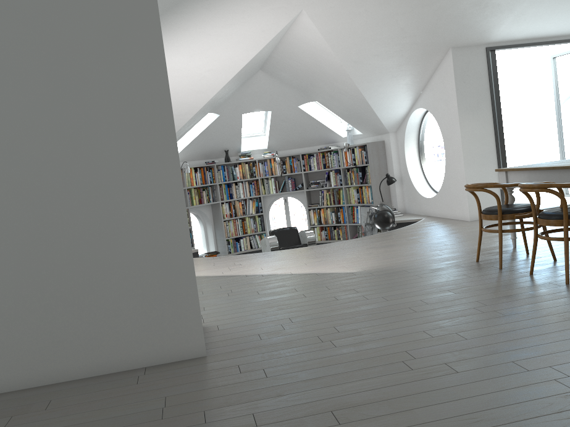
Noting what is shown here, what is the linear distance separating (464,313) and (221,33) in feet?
14.4

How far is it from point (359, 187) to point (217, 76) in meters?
4.45

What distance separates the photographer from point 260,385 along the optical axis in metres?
2.77

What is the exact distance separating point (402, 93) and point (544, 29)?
2.12 m

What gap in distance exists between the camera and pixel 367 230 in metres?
10.4

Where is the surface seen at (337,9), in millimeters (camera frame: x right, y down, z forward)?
(615, -2394, 6398)

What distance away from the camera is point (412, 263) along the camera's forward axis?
534 cm

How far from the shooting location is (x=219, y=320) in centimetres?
412

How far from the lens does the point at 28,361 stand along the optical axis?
3.14 metres

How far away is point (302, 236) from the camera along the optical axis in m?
9.66

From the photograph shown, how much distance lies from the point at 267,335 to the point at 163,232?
3.22 feet

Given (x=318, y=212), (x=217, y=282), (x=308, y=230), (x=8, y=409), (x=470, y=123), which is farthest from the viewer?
(x=318, y=212)

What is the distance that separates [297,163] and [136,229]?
8.44 meters

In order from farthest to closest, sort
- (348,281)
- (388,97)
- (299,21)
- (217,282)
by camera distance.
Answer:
(388,97) → (299,21) → (217,282) → (348,281)

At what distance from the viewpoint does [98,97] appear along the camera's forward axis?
313 cm

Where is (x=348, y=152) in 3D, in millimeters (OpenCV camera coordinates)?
(1252, -1211, 10798)

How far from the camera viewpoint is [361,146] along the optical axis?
10.6m

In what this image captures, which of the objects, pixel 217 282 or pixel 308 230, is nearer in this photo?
pixel 217 282

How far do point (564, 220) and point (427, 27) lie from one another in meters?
3.99

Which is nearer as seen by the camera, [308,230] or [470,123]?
[470,123]

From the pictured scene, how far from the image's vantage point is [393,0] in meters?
6.44

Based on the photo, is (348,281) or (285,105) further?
(285,105)

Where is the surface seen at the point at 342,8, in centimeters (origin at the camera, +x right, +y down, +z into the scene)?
(67, -241, 640)
